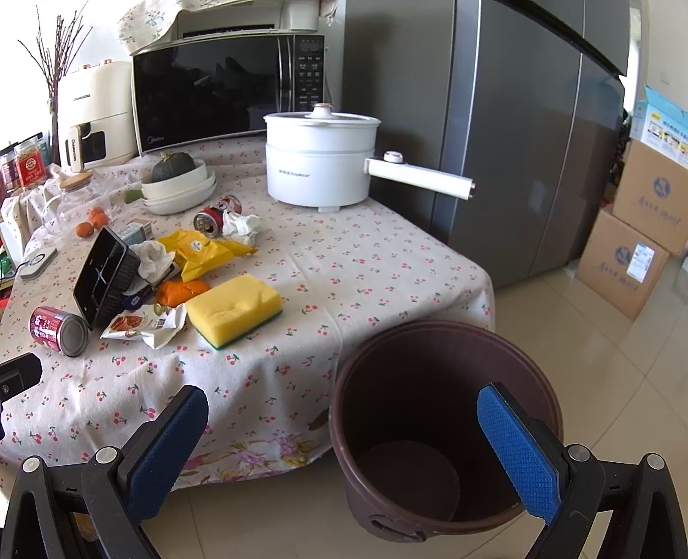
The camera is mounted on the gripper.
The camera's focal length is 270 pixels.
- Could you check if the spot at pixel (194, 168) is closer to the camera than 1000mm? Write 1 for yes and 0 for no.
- 1
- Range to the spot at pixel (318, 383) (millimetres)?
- It's roughly 308mm from the lens.
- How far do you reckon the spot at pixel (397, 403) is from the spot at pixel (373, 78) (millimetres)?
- roughly 785mm
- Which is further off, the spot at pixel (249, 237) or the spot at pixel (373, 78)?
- The spot at pixel (373, 78) is the more distant one.
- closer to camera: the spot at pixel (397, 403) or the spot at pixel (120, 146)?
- The spot at pixel (397, 403) is closer to the camera.
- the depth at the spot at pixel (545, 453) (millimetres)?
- It's roughly 60mm from the lens.
